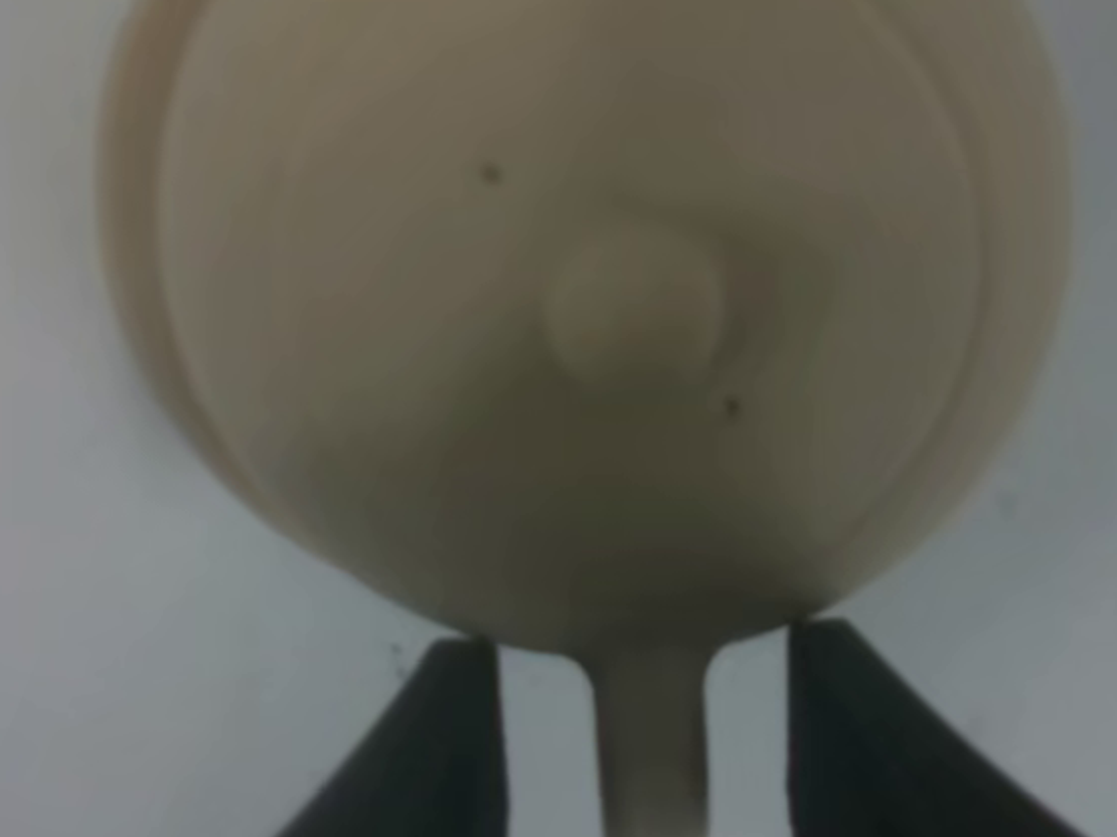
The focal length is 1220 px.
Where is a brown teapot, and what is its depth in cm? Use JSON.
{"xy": [602, 274], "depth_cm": 13.2}
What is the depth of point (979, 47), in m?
0.15
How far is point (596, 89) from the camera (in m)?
0.13
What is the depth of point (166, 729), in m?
0.17
